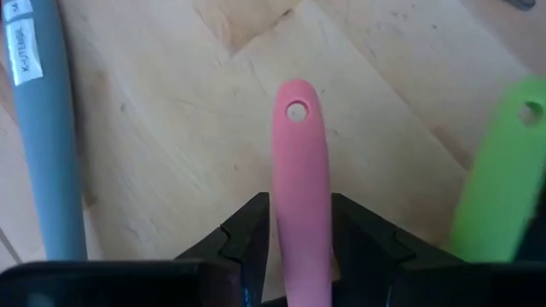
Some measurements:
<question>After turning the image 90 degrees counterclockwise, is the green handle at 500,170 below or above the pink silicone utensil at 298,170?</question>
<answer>above</answer>
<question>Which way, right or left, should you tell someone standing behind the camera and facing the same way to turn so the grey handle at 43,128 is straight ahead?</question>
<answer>left</answer>
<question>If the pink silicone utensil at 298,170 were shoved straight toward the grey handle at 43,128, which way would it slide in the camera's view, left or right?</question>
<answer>left</answer>
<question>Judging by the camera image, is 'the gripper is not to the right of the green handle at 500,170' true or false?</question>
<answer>true</answer>
